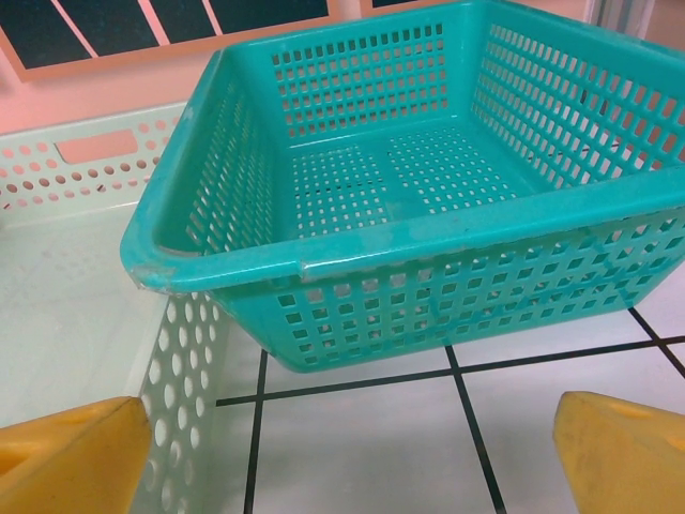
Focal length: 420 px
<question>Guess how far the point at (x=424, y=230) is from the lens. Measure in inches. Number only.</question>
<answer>5.1</answer>
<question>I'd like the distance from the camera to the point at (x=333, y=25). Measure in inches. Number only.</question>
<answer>15.5</answer>
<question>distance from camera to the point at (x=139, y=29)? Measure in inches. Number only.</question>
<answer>15.8</answer>
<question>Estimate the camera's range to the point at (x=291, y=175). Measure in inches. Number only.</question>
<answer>15.5</answer>
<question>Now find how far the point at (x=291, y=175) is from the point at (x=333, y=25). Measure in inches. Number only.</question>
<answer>5.7</answer>
